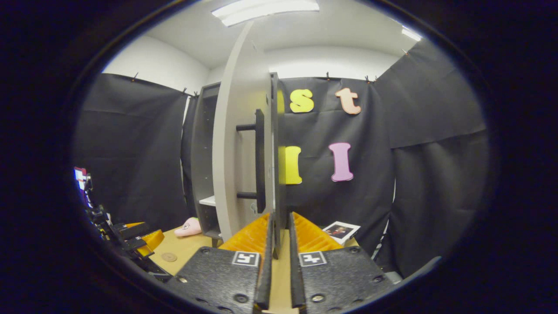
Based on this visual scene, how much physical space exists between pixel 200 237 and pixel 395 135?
4.307 feet

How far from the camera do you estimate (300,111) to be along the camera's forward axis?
1028 millimetres

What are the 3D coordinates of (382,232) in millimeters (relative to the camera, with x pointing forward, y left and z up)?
(747, -811, -647)

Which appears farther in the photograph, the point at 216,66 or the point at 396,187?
the point at 216,66

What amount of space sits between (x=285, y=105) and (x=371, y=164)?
2.743 feet

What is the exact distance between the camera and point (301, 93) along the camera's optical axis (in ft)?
3.449

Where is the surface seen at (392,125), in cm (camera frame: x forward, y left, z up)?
(72.4, -80.1, 28.2)

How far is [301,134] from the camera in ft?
3.282

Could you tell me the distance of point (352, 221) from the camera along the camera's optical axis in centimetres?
84.6

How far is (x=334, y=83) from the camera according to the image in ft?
3.315

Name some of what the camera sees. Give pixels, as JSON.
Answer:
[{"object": "coaster", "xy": [168, 257]}]

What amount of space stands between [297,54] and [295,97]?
73.9cm

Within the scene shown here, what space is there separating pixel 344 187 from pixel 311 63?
1.363 m

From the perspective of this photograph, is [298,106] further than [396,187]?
Yes

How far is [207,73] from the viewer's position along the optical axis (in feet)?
4.109

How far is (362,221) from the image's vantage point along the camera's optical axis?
2.696 feet

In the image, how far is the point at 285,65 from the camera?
1.150m
